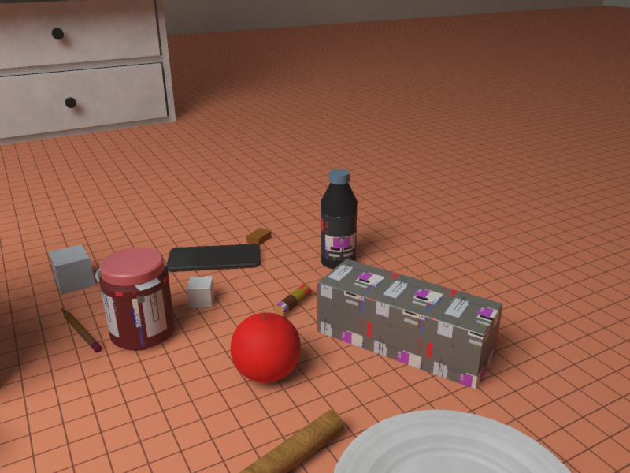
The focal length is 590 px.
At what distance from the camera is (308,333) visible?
0.751 metres

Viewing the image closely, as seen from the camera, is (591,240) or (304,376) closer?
(304,376)

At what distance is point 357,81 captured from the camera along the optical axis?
85.11 inches

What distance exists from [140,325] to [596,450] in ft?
1.670

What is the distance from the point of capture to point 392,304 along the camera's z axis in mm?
674

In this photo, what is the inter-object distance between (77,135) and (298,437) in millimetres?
1249

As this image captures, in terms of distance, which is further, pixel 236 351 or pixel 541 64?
pixel 541 64

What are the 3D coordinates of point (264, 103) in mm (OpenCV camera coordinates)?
(-161, -420, 1860)

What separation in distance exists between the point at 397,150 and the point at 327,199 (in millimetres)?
616

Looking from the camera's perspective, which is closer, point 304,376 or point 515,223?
point 304,376

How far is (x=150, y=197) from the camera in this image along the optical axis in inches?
45.78

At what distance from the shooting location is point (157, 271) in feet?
2.271

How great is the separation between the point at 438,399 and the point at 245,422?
210 mm

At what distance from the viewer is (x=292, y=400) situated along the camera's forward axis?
639 millimetres

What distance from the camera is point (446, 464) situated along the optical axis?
0.554 meters

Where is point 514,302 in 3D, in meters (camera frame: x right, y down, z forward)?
(0.277, 0.091, 0.815)

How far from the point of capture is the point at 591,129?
1582 mm
